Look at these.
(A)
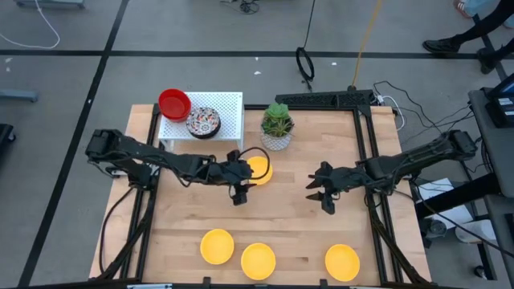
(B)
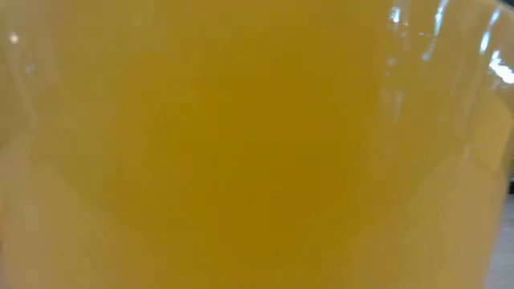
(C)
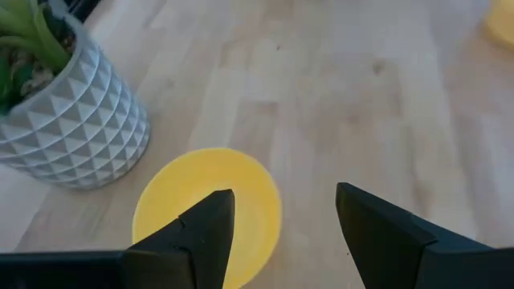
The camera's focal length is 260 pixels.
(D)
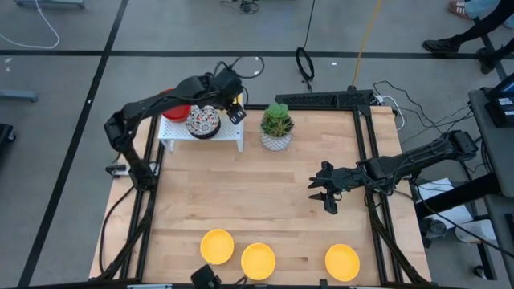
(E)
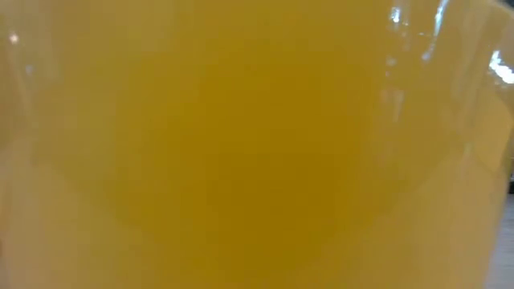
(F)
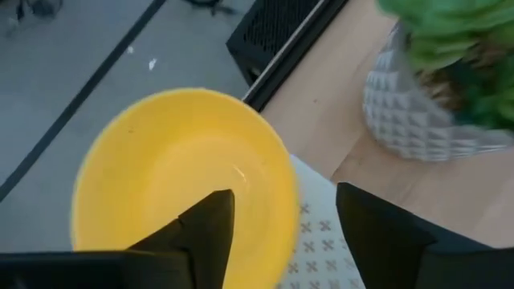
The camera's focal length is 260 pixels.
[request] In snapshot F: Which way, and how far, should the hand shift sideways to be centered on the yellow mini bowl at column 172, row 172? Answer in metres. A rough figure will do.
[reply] 0.07 metres to the left
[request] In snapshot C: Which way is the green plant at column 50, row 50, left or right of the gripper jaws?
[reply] left
